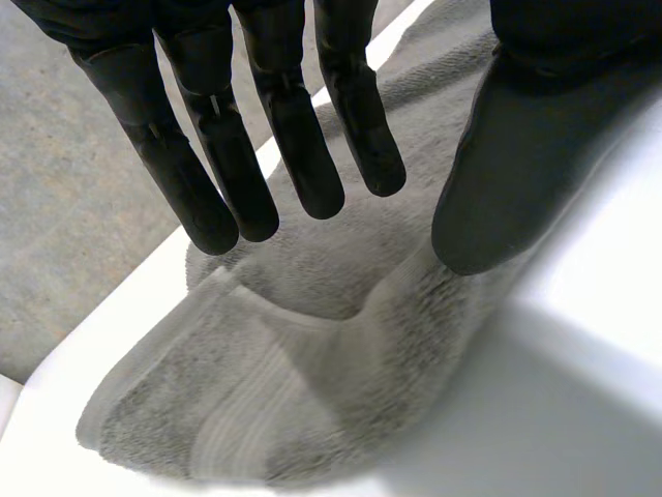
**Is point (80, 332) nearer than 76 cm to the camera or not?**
yes

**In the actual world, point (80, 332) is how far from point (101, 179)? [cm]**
Between point (80, 332) and point (101, 179), the distance is 22.2 cm.

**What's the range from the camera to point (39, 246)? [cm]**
In camera coordinates, point (39, 246) has a depth of 56.8 cm.

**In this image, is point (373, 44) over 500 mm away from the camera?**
yes

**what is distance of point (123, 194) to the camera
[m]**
From the lens, point (123, 194) is about 0.595 m away.

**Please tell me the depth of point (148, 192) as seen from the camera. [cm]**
From the viewpoint of this photo, point (148, 192) is 60.9 cm away.

